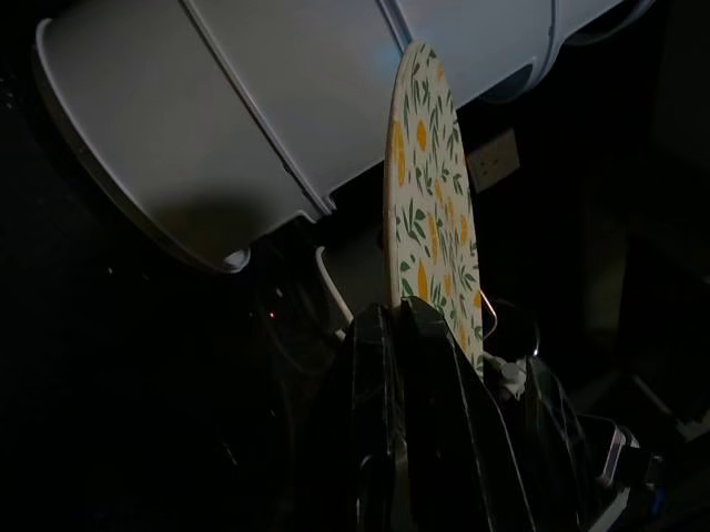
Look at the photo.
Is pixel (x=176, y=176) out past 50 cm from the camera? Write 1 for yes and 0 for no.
0
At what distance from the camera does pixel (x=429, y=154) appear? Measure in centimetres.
18.3
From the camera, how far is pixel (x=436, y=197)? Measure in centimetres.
19.0
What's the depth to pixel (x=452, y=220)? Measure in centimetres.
21.5
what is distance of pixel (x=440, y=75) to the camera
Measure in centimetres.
20.6
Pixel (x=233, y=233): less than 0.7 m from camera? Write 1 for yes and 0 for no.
1
